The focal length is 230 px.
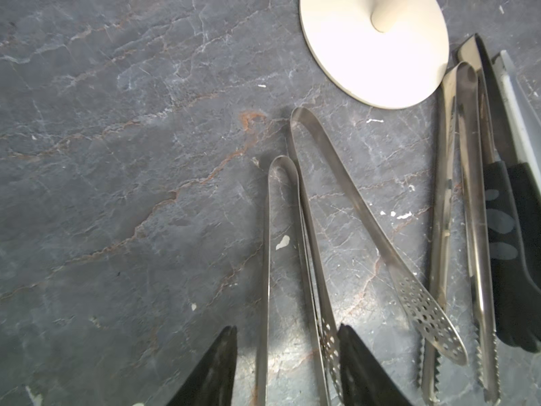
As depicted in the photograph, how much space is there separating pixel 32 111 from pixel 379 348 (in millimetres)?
256

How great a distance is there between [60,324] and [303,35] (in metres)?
0.23

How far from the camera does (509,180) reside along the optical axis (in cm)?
17.4

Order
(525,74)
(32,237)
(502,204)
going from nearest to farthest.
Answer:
(32,237)
(502,204)
(525,74)

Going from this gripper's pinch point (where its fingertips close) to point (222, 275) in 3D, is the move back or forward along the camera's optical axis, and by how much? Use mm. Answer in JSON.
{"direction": "forward", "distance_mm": 48}

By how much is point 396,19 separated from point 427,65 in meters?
0.04

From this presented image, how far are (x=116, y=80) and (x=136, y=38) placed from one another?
0.100ft

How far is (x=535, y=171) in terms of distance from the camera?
169mm

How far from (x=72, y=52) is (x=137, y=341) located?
0.17m

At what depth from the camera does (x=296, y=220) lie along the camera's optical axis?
0.15 m

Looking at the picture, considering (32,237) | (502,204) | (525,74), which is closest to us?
(32,237)

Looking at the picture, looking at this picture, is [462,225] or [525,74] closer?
[462,225]

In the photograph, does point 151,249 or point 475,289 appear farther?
point 475,289

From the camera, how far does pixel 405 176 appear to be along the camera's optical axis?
0.17 metres

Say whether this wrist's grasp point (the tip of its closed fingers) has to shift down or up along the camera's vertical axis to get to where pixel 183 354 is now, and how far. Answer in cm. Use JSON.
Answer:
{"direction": "down", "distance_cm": 3.0}

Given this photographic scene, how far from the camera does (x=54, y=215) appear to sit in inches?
5.28

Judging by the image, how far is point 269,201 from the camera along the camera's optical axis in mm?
148

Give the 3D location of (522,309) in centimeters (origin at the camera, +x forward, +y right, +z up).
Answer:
(14.5, 17.7, -7.0)

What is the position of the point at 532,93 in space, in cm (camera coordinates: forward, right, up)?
(21.3, 26.9, 10.5)

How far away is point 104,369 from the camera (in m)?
0.13

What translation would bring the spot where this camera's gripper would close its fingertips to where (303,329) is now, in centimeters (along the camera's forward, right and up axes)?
(5.1, 1.5, -2.5)

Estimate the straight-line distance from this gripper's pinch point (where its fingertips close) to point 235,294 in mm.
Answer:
55

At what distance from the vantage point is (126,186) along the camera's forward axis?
142 mm

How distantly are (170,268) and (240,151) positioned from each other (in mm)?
81

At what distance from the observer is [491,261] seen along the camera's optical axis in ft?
0.54

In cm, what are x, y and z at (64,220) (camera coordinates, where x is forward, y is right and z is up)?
(13.4, -11.3, -0.9)

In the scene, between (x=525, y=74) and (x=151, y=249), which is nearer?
(x=151, y=249)
